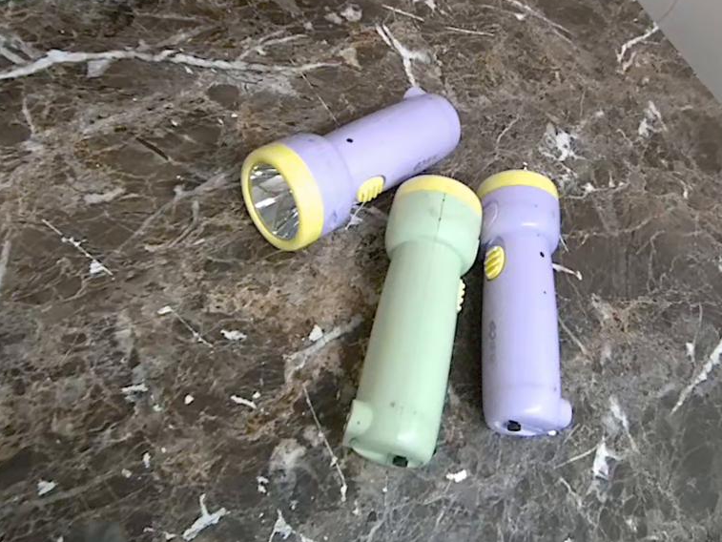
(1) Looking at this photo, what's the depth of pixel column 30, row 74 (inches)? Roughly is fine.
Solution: Pixel column 30, row 74 sits about 12 in away.
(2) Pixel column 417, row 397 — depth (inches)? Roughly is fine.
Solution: 10 in from the camera.
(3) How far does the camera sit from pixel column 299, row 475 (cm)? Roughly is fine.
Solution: Its depth is about 27 cm.
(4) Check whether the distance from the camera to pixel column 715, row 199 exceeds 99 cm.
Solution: nope
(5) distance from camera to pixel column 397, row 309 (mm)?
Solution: It's roughly 283 mm from the lens.
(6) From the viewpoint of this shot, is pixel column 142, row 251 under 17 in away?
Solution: yep
